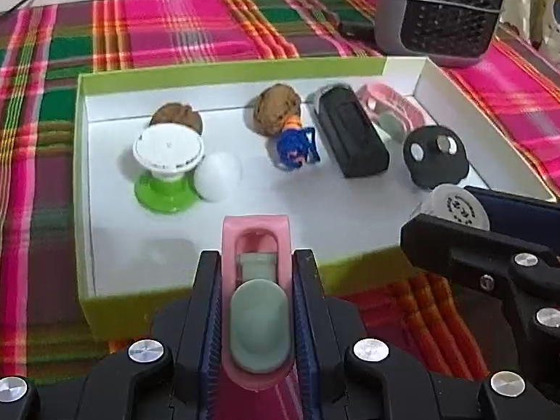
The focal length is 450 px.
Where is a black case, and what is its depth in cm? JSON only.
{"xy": [354, 136], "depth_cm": 25.0}
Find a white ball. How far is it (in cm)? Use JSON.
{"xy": [219, 176], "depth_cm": 21.4}
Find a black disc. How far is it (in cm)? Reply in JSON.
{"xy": [433, 158], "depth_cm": 24.5}
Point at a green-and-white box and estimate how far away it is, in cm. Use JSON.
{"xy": [139, 311], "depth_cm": 14.9}
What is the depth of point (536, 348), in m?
0.076
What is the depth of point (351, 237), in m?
0.218
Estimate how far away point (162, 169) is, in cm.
19.4
